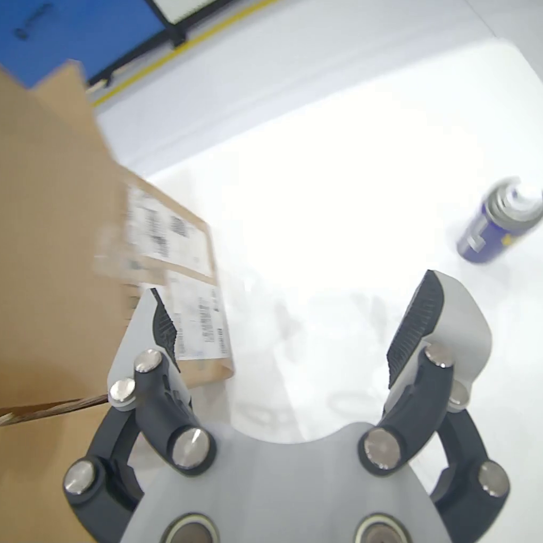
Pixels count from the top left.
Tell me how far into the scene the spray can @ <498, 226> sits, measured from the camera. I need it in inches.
About 7.9 inches.

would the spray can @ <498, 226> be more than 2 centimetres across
yes

